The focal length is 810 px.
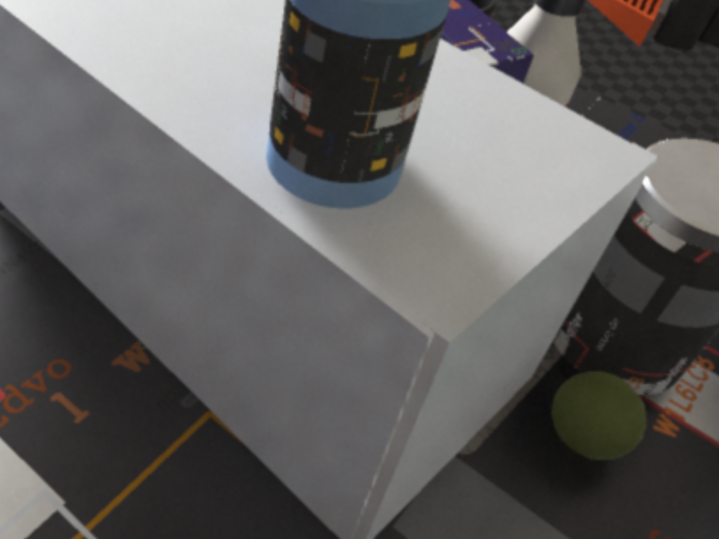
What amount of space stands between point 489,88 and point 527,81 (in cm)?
12.3

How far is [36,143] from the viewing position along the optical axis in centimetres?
47.6

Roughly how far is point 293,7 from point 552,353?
34.6 centimetres

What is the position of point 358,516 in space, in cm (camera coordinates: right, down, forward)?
(-0.2, 12.6, 42.8)

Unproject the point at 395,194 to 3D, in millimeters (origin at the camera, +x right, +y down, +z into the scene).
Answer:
(15, -34, 367)

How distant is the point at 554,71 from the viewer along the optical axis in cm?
54.4

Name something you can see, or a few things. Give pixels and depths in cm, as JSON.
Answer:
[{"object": "jar", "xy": [677, 265], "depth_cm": 47.1}, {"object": "bottle", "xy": [362, 25], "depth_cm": 28.8}]

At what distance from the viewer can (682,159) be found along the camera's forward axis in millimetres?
491

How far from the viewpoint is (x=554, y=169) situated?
39.8 centimetres

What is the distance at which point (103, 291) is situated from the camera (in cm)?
51.8

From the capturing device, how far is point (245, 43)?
429 mm

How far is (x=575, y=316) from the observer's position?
543 mm

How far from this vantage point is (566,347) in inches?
21.98
